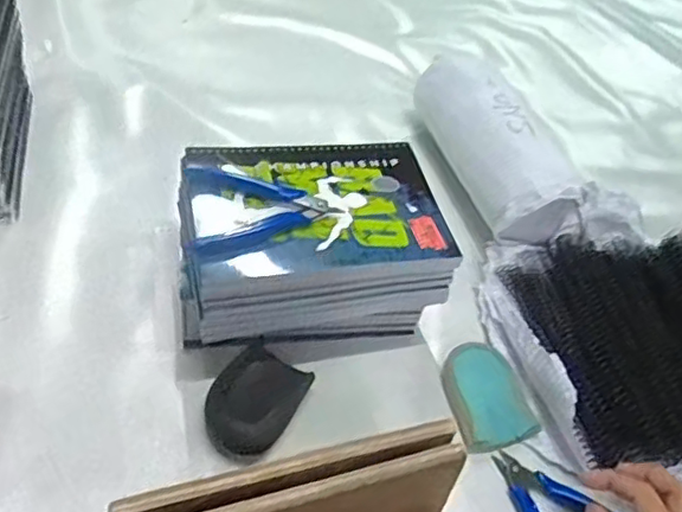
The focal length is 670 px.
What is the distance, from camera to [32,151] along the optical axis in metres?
0.685

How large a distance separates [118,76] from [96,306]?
0.338 meters

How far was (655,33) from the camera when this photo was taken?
3.443 feet

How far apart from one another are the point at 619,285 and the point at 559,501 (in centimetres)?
21.7

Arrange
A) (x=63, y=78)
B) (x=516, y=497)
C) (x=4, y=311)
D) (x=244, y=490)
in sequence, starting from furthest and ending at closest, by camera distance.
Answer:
(x=63, y=78), (x=4, y=311), (x=516, y=497), (x=244, y=490)

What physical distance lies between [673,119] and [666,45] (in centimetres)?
22.8

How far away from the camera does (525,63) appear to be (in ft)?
3.133

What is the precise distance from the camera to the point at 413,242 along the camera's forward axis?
0.518 meters

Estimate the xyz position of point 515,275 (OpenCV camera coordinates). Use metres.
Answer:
(0.167, 0.019, 0.634)

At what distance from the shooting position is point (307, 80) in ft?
2.715

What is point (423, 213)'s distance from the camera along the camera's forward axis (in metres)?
0.540

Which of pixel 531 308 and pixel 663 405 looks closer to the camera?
pixel 663 405

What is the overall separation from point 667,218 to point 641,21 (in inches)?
17.79

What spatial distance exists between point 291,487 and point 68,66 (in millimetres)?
617

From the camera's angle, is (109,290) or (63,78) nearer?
(109,290)

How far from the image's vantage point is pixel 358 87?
0.830 meters

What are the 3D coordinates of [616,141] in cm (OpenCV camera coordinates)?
(34.8, -14.4, 83.6)

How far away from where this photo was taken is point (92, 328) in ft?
1.796

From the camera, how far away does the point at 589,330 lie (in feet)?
1.903

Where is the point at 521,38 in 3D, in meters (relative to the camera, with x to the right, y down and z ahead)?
(0.272, -0.327, 1.006)

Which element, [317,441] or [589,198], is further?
[589,198]

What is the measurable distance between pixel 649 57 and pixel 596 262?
20.31 inches

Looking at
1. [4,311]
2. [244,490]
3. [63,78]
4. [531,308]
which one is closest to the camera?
[244,490]
